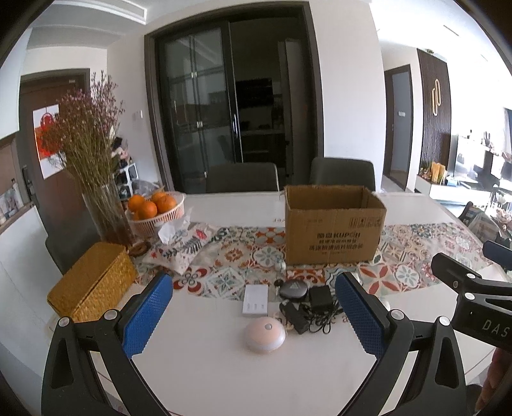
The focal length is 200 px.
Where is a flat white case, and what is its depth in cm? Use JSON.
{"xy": [255, 299], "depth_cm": 37.4}
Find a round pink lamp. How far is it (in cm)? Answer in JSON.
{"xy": [265, 333], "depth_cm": 28.7}
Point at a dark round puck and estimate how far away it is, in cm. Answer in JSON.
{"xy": [293, 289], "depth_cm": 37.4}
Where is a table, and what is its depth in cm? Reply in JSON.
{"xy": [198, 368], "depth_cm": 25.7}
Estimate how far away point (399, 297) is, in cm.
32.4
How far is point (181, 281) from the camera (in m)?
0.451
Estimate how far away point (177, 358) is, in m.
0.271
